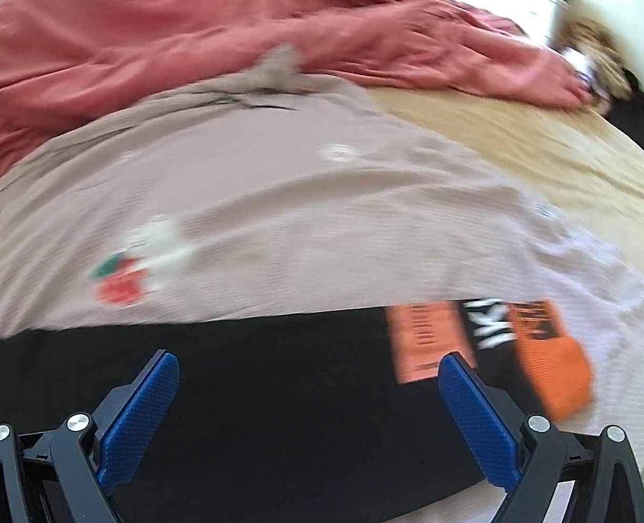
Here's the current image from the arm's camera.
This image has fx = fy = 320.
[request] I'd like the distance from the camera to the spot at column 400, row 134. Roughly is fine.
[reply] The image puts the spot at column 400, row 134 at a depth of 13 in.
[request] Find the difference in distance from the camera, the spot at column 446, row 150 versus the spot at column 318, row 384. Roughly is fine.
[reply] Along the optical axis, the spot at column 446, row 150 is offset behind the spot at column 318, row 384 by 6 in.
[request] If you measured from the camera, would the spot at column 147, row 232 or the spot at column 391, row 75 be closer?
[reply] For the spot at column 147, row 232 versus the spot at column 391, row 75, closer to the camera is the spot at column 147, row 232.
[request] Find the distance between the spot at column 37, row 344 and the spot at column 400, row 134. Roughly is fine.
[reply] The segment joining the spot at column 37, row 344 and the spot at column 400, row 134 has a length of 16 in.
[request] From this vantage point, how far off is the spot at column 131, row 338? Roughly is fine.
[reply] The spot at column 131, row 338 has a depth from the camera of 7 in.
